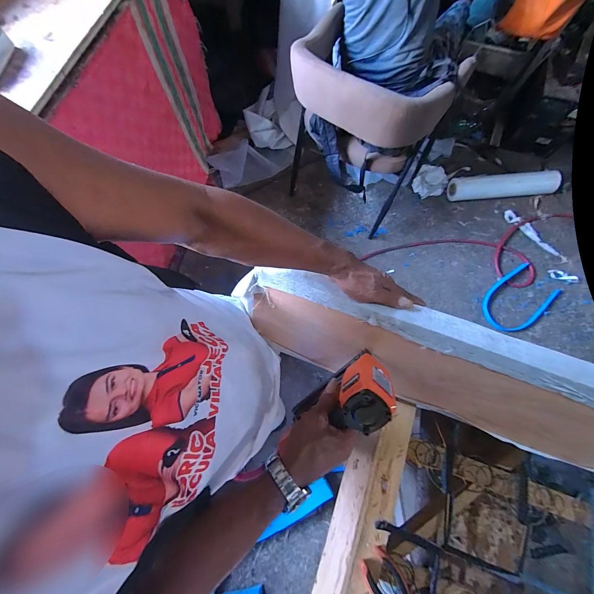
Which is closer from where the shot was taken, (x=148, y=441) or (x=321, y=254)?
(x=148, y=441)

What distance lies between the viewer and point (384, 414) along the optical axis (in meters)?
0.342

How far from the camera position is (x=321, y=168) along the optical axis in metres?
1.440

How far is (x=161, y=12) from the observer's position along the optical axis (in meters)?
0.927

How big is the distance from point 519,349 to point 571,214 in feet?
4.688

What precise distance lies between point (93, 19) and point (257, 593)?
6.086ft

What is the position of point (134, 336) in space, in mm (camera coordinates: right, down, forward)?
(-118, 29, 204)

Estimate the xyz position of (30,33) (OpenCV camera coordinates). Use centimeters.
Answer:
(-68.9, -68.1, 72.6)

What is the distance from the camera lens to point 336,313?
18.32 inches

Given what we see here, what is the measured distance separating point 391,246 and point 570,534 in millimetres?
1288

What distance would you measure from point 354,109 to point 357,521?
3.199 ft

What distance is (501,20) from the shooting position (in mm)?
968

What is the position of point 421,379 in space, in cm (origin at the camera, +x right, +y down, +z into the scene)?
(22.2, 14.8, 50.3)

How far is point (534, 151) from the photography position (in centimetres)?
143.2

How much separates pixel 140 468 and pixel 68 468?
0.062m

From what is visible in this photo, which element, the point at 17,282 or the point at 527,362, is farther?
the point at 527,362

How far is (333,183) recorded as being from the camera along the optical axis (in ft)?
4.720

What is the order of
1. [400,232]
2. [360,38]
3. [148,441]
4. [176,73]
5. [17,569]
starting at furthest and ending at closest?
[400,232] → [176,73] → [360,38] → [148,441] → [17,569]

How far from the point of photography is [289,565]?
1.038 metres

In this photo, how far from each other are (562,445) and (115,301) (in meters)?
0.713

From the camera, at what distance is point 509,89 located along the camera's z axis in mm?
1410

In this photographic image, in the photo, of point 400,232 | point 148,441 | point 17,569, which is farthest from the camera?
point 400,232

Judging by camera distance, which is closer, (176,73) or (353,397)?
(353,397)
